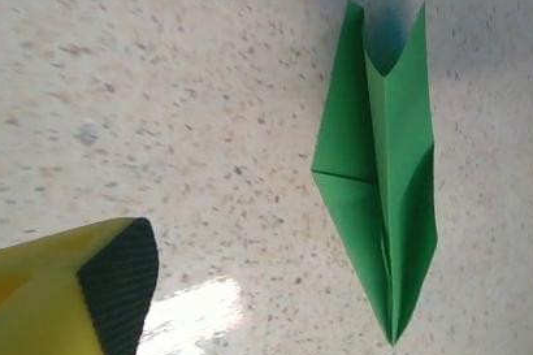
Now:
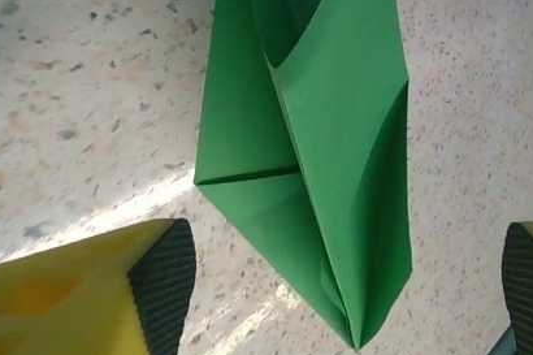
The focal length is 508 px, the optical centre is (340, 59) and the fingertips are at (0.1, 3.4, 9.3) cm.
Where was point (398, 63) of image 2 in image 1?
[427, 128]
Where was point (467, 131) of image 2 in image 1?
[475, 196]
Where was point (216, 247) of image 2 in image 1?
[316, 218]
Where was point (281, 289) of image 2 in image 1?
[348, 267]
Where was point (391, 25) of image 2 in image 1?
[425, 100]
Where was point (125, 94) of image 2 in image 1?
[287, 106]
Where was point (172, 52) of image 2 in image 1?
[310, 89]
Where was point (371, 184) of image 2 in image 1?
[408, 207]
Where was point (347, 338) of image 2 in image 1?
[387, 329]
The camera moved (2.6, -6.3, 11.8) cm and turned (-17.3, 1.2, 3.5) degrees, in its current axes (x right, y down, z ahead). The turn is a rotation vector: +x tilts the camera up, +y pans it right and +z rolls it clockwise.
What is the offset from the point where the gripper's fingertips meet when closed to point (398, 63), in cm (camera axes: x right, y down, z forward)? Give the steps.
Match in image 1: (427, 128)
Lens distortion: small
Corrected for the turn = (427, 128) rotated by (17.3, -1.2, -3.5) degrees = (416, -32)
Disparity in y = -32 - 63 = -95 px
Pixels from centre = -32 - 59 = -91 px
Depth = (focal length * move down - pixels from centre * move ahead) / disparity = (508 * (-6.3) - (-91) * 11.8) / (-95) = (-3200.4 - (-1073.8)) / (-95) = -2126.6 / (-95) = 22.4 cm
Right of the camera = (x - centre x) * depth / focal length = (398 - 340) * 22.4 / 508 = 2.6 cm
Down from the camera = (y - centre y) * depth / focal length = (63 - 59) * 22.4 / 508 = 0.2 cm
From the fingertips = (right, down, depth) - fingertips = (2.6, 0.2, 22.4) - (0.1, 3.4, 9.3) = (2.5, -3.2, 13.1) cm
Between the fingers? no
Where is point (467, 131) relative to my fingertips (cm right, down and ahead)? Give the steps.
Match in image 1: (475, 196)
Lens distortion: small
Corrected for the turn = (475, 196) rotated by (17.3, -1.2, -3.5) degrees = (463, 31)
Disparity in y = 31 - 131 = -100 px
Pixels from centre = 31 - 59 = -28 px
Depth = (focal length * move down - pixels from centre * move ahead) / disparity = (508 * (-6.3) - (-28) * 11.8) / (-100) = (-3200.4 - (-330.4)) / (-100) = -2870 / (-100) = 28.7 cm
Right of the camera = (x - centre x) * depth / focal length = (467 - 340) * 28.7 / 508 = 7.2 cm
Down from the camera = (y - centre y) * depth / focal length = (131 - 59) * 28.7 / 508 = 4.1 cm
From the fingertips = (right, down, depth) - fingertips = (7.2, 4.1, 28.7) - (0.1, 3.4, 9.3) = (7.1, 0.7, 19.4) cm
Between the fingers? no
